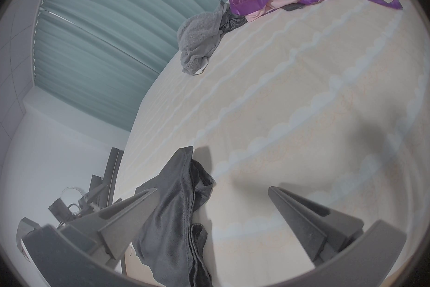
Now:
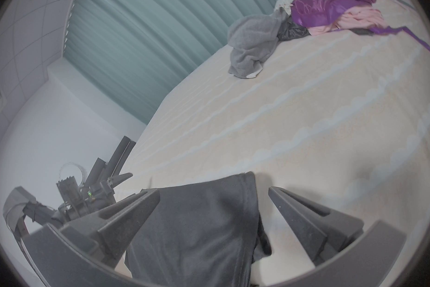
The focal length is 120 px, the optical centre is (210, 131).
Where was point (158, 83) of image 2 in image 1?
[133, 88]
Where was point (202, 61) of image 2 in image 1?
[170, 58]
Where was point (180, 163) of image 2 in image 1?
[157, 155]
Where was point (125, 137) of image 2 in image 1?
[113, 148]
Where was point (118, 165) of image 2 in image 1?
[114, 176]
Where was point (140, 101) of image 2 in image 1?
[119, 110]
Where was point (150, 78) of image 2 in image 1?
[124, 85]
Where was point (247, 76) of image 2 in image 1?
[196, 73]
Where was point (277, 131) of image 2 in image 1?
[209, 114]
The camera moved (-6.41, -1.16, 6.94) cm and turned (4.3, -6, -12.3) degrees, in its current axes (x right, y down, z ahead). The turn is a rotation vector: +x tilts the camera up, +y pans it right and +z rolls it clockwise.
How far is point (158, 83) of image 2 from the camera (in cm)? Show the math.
Same point in image 1: (133, 88)
Lens distortion: too large to triangulate
Depth by eye ≈ 171.0 cm
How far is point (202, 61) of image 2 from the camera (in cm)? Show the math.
Same point in image 1: (170, 58)
Lens distortion: too large to triangulate
Depth by eye ≈ 140.7 cm
